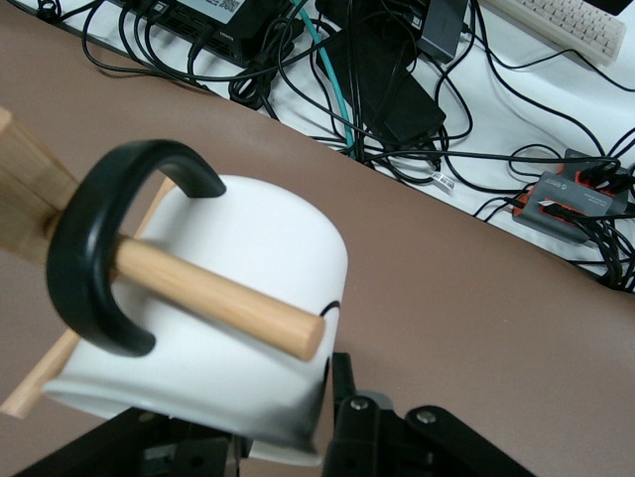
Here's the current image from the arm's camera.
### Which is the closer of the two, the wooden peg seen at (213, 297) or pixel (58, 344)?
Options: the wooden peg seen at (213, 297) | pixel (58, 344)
the wooden peg seen at (213, 297)

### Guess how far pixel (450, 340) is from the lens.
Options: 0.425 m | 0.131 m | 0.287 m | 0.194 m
0.425 m

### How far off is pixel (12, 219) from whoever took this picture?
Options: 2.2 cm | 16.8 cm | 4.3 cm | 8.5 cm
8.5 cm

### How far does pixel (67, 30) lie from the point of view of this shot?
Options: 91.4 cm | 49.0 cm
49.0 cm

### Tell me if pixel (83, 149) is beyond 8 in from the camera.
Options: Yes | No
Yes

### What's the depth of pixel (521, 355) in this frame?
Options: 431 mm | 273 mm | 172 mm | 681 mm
431 mm

